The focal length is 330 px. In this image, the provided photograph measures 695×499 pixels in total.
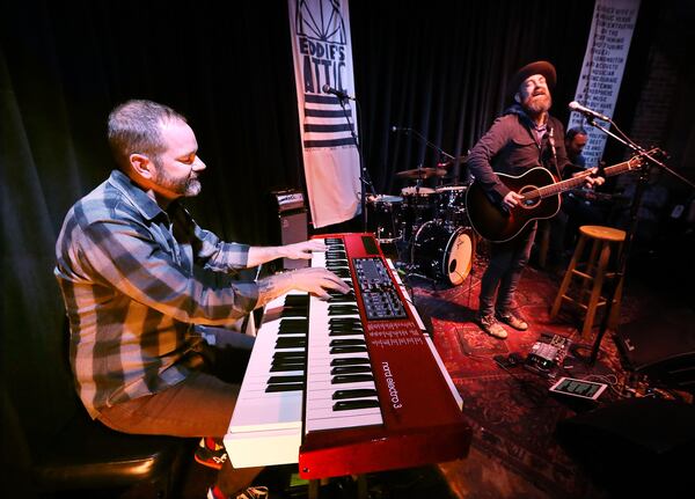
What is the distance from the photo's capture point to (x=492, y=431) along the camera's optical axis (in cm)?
204

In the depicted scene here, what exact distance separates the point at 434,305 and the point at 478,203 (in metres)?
1.27

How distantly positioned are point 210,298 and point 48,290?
1024mm

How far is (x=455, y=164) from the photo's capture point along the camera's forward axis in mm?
4965

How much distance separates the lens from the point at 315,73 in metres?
3.62

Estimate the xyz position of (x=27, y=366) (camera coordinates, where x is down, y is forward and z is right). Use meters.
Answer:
(0.52, 1.46, -1.42)

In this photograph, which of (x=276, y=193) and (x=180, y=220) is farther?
(x=276, y=193)

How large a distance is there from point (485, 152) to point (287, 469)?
2523 mm

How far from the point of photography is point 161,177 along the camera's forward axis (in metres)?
1.27

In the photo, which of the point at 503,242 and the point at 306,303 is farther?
the point at 503,242

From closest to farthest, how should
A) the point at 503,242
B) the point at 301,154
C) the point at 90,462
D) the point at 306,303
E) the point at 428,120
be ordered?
the point at 90,462 → the point at 306,303 → the point at 503,242 → the point at 301,154 → the point at 428,120

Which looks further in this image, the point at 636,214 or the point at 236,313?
the point at 636,214

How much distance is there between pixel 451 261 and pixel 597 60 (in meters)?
4.42

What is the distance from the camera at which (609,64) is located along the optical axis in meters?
5.32

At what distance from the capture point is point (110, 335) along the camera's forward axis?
1.17 metres

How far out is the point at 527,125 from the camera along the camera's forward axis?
255cm

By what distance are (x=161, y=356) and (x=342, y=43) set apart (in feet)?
12.6

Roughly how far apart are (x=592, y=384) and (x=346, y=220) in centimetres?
313

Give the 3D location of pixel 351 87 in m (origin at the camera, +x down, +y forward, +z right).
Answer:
(-1.97, 3.99, 0.05)

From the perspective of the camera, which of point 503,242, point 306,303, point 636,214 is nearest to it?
point 306,303

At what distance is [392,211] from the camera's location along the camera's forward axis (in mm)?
4203

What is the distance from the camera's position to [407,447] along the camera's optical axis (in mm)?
845

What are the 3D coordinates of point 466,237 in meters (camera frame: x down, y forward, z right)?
(-0.14, 4.02, 1.45)
